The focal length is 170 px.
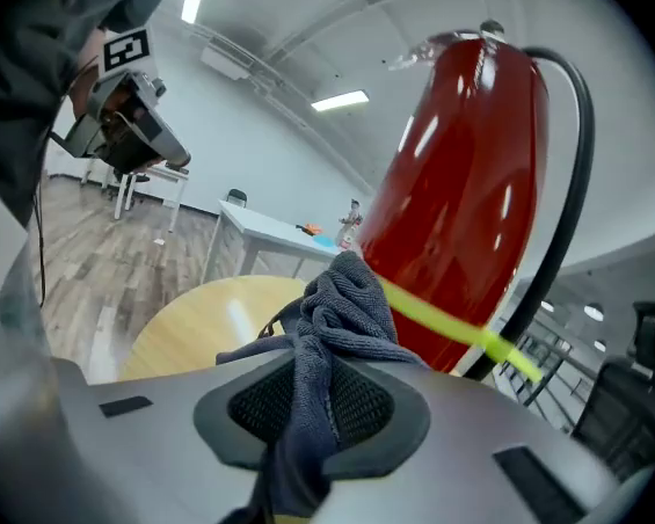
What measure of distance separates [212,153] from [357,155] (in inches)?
154.75

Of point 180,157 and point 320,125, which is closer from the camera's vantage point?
point 180,157

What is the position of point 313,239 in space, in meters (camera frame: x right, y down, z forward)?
(-0.091, -0.149, 1.138)

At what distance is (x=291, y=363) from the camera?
0.087 metres

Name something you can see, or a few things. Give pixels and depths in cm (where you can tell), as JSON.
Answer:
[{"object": "black hose", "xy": [575, 194]}, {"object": "red cylinder", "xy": [463, 213]}, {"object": "cloth", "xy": [332, 317], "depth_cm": 10.1}]

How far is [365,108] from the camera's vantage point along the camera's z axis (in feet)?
10.255

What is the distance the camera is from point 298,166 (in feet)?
14.045

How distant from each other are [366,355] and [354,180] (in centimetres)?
634.2

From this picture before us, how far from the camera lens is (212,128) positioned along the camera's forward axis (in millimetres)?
2642

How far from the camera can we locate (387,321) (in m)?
0.101

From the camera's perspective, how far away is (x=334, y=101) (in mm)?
2295

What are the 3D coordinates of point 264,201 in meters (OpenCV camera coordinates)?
(-1.590, -1.567, 4.189)

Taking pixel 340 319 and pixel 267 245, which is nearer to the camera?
pixel 340 319

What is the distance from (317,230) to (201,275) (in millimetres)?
1192

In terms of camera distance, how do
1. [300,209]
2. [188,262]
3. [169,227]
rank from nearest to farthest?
[188,262]
[169,227]
[300,209]

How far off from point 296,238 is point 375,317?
80.2 cm

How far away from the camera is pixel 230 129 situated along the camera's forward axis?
2.866 metres

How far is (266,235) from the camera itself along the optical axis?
637mm
